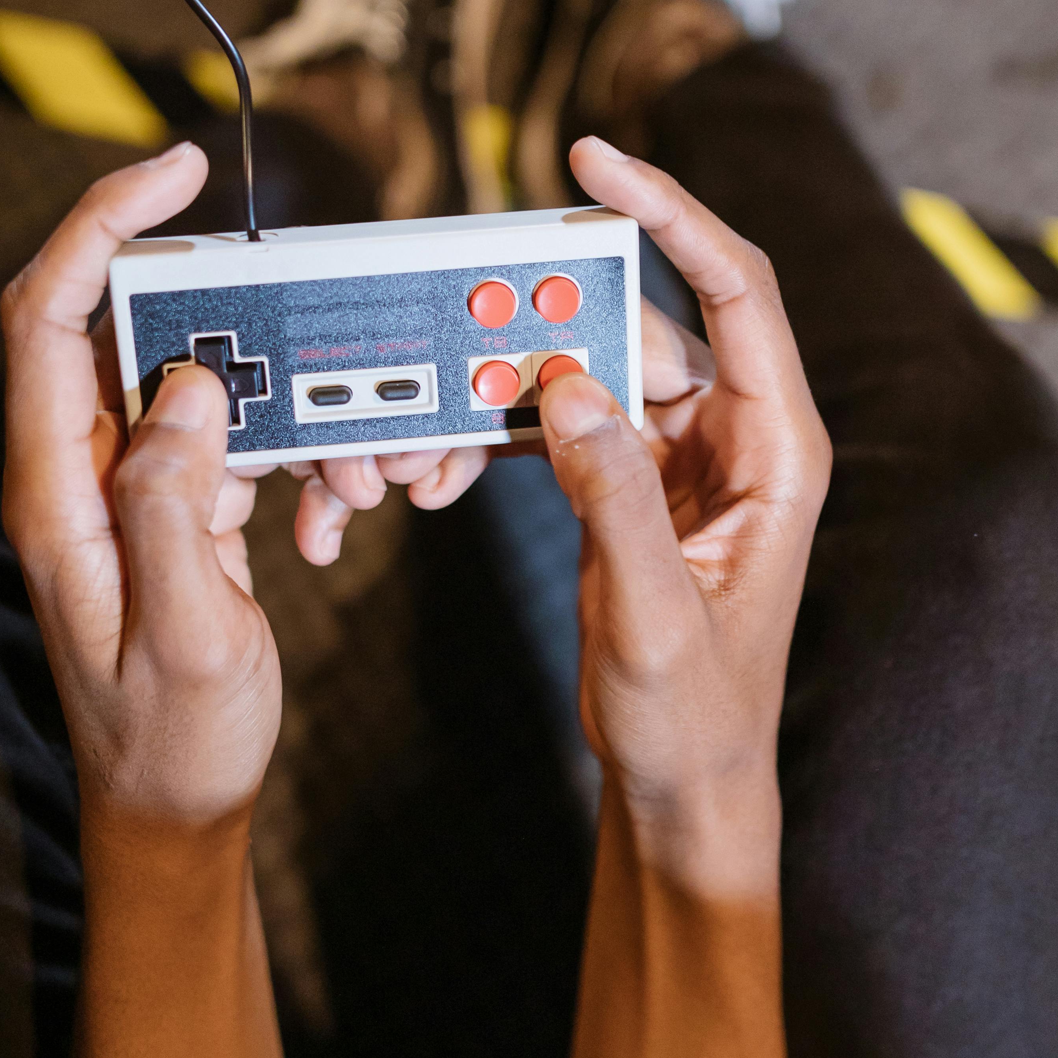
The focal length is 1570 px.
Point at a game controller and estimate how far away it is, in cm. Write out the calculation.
Position in the image: (383, 326)
Endpoints: (118, 340), (639, 312)
Size in pixels = √((639 − 118)² + (340 − 312)²) = 522 px
Physical size ≈ 12.4 cm
Depth = focal length × physical size / size in pixels = 1570 × 12.4 / 522 = 37.3 cm
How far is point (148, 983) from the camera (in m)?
0.38
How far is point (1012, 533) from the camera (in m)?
0.46
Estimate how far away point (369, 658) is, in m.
0.63
